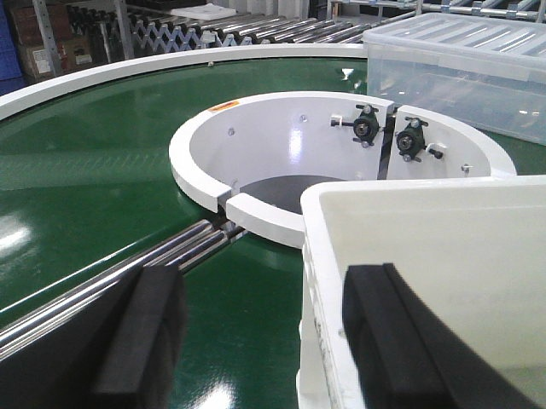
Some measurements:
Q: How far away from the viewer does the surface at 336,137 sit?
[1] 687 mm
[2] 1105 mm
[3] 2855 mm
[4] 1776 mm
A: 2
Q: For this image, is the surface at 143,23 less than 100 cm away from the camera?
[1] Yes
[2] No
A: 2
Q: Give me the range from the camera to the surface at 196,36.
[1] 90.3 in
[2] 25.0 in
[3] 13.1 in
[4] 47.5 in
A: 1
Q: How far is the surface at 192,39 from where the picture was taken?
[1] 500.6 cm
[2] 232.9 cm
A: 2
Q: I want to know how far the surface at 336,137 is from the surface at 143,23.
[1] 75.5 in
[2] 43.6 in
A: 1
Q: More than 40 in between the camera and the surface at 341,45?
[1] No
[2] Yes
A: 2
